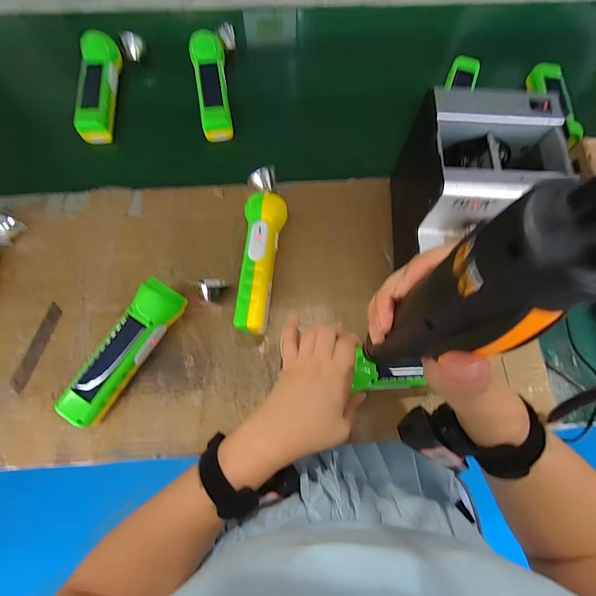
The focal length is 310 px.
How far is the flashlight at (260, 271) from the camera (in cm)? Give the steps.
Opposite edges: (268, 192), (255, 335)
Actual size ≈ 17.0 cm
Size in pixels = √((268 − 255)² + (335 − 192)²) = 144 px
Depth = focal length × actual size / size in pixels = 310 × 17.0 / 144 = 36.6 cm
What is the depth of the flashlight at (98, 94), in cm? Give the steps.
Opposite edges: (103, 32), (94, 145)
Actual size ≈ 17.2 cm
Size in pixels = √((103 − 94)² + (145 − 32)²) = 113 px
Depth = focal length × actual size / size in pixels = 310 × 17.2 / 113 = 47.2 cm
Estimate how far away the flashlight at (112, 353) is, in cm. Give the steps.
Opposite edges: (170, 287), (68, 422)
Actual size ≈ 18.3 cm
Size in pixels = √((170 − 68)² + (422 − 287)²) = 169 px
Depth = focal length × actual size / size in pixels = 310 × 18.3 / 169 = 33.6 cm
